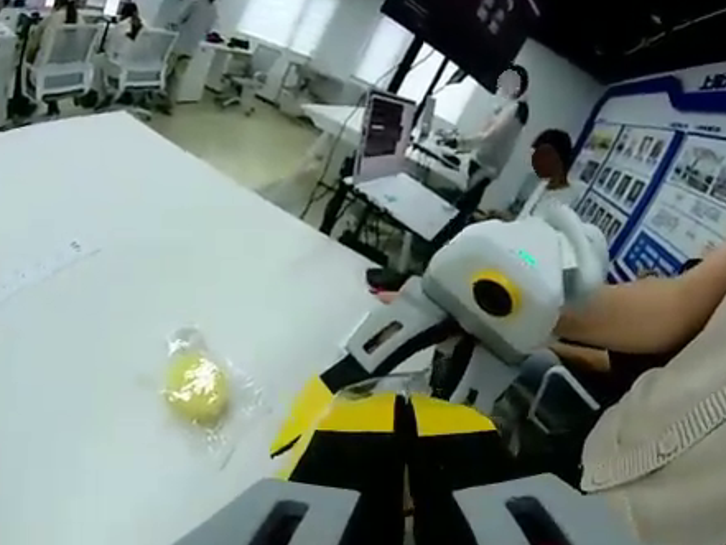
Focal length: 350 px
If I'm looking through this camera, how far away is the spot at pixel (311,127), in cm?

Roughly 475 cm from the viewpoint.

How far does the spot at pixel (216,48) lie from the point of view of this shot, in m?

3.26 m.

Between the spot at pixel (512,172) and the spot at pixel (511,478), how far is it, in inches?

175 in

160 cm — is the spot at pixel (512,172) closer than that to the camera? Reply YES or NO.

NO

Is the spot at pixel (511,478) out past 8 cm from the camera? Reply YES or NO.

NO

